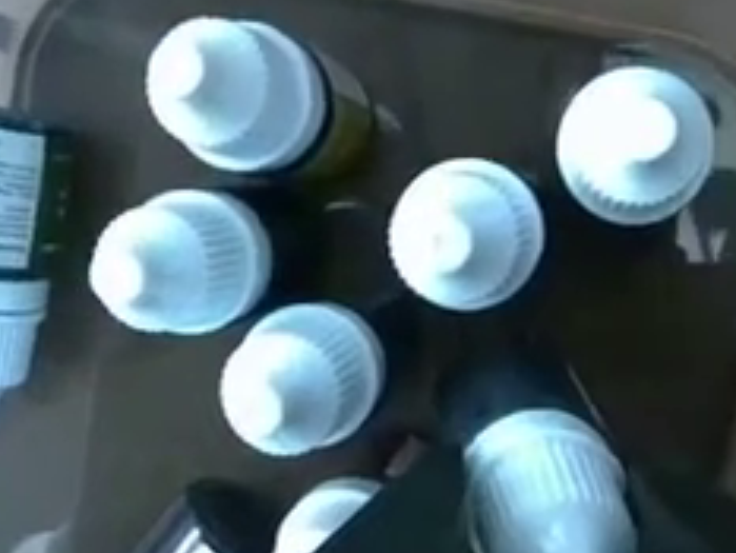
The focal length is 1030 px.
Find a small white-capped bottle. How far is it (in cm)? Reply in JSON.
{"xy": [633, 146], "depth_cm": 10.4}
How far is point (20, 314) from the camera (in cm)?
15.5
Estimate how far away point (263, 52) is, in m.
0.12
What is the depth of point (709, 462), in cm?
15.5
